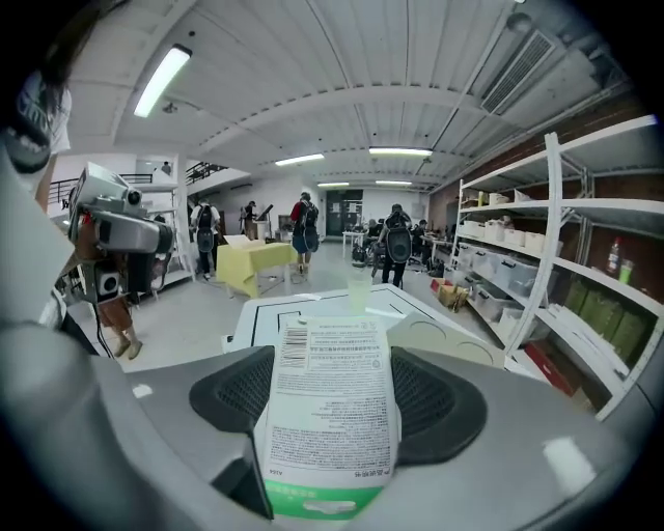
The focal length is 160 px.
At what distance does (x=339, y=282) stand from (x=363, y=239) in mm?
1847

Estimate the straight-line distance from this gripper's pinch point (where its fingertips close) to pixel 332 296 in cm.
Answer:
46.4

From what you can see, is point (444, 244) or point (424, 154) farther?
point (444, 244)

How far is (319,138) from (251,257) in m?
3.034

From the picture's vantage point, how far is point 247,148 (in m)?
2.915

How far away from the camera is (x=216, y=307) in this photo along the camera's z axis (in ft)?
5.835

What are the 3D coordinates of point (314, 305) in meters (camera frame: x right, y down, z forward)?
(-0.055, 0.122, 0.500)

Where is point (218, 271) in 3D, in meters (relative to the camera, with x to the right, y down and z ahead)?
(-1.432, 0.038, 1.732)

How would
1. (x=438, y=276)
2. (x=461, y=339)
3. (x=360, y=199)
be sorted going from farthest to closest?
(x=360, y=199) > (x=438, y=276) > (x=461, y=339)

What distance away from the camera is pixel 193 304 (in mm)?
1737

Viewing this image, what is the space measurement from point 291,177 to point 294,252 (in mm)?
3911

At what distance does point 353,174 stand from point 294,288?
4.355 metres

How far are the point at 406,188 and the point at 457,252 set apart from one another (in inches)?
125.73

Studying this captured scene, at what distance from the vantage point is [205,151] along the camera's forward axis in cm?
244.3

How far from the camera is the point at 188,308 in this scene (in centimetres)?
163.3

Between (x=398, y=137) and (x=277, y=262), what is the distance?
132.77 inches

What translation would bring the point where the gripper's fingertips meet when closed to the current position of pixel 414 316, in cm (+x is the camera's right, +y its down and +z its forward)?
(21.1, 6.7, 24.5)

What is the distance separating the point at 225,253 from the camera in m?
1.610

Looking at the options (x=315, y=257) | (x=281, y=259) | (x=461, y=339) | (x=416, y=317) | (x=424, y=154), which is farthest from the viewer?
(x=315, y=257)

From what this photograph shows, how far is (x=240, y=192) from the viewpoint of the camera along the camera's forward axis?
488.5 centimetres

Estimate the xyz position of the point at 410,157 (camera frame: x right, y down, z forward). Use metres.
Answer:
(2.001, -2.832, 3.256)

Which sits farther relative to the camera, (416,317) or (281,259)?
(281,259)

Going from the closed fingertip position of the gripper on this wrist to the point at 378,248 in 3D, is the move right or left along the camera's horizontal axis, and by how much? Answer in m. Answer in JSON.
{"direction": "right", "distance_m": 0.806}

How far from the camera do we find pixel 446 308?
193.3cm

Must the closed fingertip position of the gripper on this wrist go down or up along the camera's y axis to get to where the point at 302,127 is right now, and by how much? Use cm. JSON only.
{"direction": "up", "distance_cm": 270.2}

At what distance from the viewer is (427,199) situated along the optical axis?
4.725 meters

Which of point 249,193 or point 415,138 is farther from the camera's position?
point 249,193
